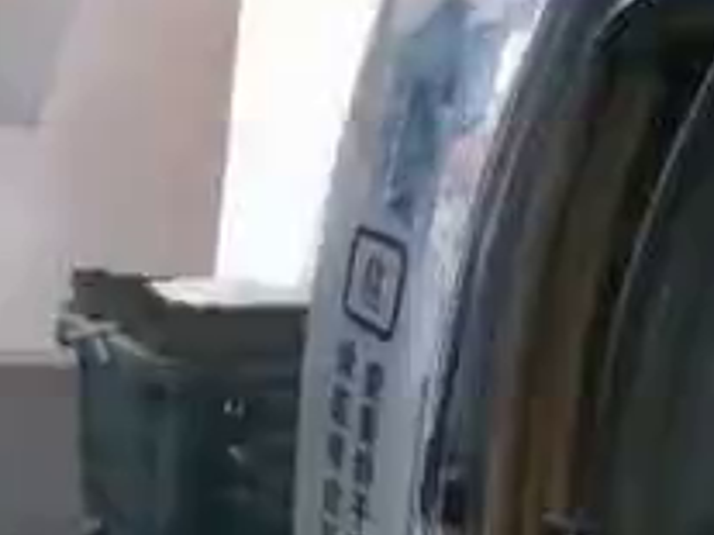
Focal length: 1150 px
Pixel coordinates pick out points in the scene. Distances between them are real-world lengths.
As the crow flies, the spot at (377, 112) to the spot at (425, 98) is 1.8 centimetres.
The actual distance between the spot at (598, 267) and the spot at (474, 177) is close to 3.5 centimetres.
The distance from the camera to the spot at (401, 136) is 25.8 centimetres.
